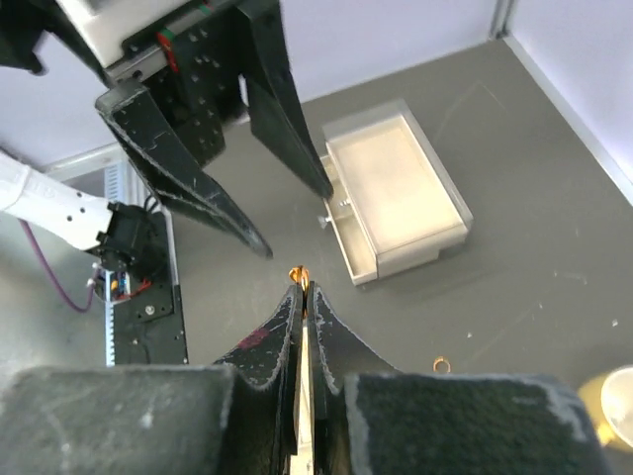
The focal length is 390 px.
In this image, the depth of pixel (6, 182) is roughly 17.1 inches.
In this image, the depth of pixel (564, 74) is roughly 26.1 inches.
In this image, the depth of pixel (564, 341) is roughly 20.0 inches.
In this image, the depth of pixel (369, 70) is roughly 31.6 inches.
